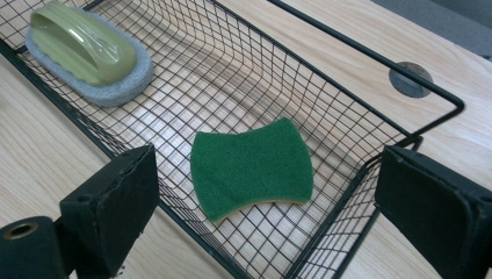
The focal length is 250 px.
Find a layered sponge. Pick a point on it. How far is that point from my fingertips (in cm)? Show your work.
Where the fingertips would meet: pixel (265, 154), depth ≈ 11.2 cm
Layered sponge: pixel (252, 165), depth ≈ 20.8 cm
Ahead = object depth - fingertip depth = 20.8 - 11.2 = 9.6 cm
Right of the fingertips ≈ -0.3 cm
Down from the fingertips ≈ 1.5 cm
Distance = √(ahead² + right² + down²) = √(9.6² + (-0.3)² + 1.5²) = 9.7 cm
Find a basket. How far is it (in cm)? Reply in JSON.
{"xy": [232, 83], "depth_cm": 27.3}
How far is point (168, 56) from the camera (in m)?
0.28
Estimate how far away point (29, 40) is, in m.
0.26
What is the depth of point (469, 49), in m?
1.08
